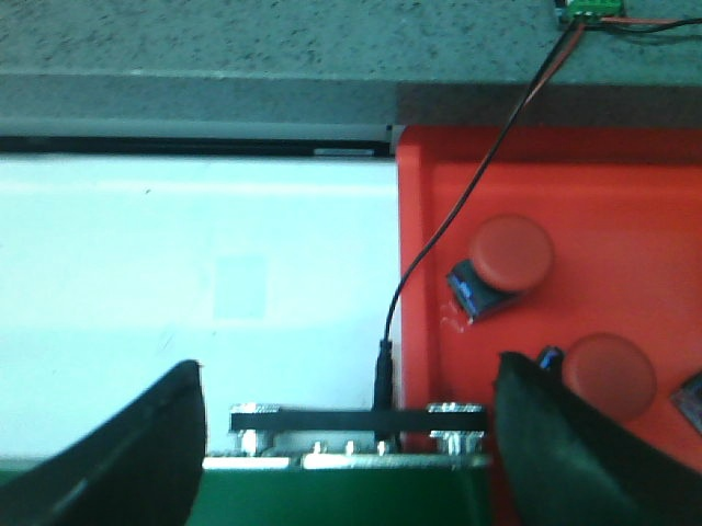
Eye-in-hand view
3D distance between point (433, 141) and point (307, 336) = 5 inches
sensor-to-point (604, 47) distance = 10 inches
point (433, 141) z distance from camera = 12 inches
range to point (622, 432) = 3 inches
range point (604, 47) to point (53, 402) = 13 inches
